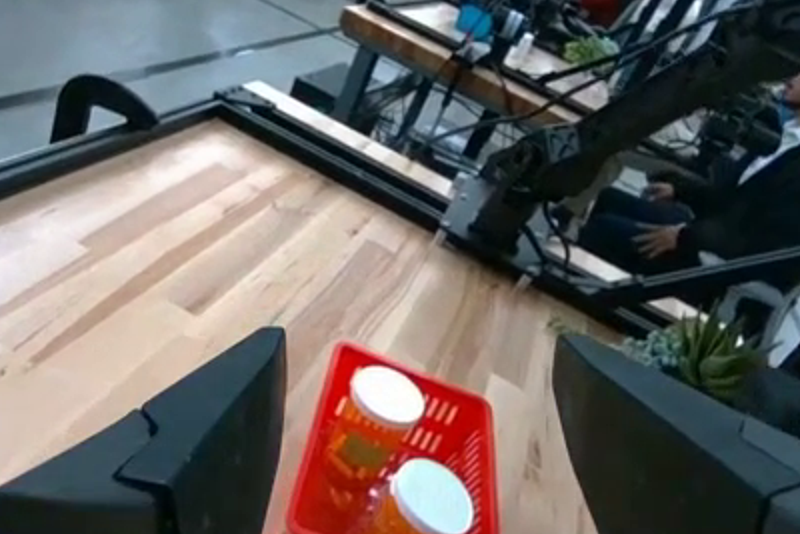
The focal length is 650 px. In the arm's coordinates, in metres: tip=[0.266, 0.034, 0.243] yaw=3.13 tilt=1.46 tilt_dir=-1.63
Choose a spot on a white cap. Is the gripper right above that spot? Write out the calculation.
White cap: pixel (387, 395)
Going straight down, the gripper lands: below the image
Error right in the image: about 0.069 m
Error up in the image: about 0.219 m
Image right, in the arm's axes = (cos(yaw), sin(yaw)) = (cos(3.13), sin(3.13)) = (-1.000, 0.012)
Image up, in the arm's axes = (-sin(yaw), cos(yaw)) = (-0.012, -1.000)
Move = error right * image right + error up * image up = 0.069 * (-1.000, 0.012) + 0.219 * (-0.012, -1.000) = (-0.072, -0.218) m
Goal = tip + move = (0.266, 0.034) + (-0.072, -0.218) = (0.194, -0.184) m
Length of the move = sqrt((-0.072)^2 + (-0.218)^2) = 0.230 m
Lined up (within 0.02 m)? 0.230 >= 0.02, so no
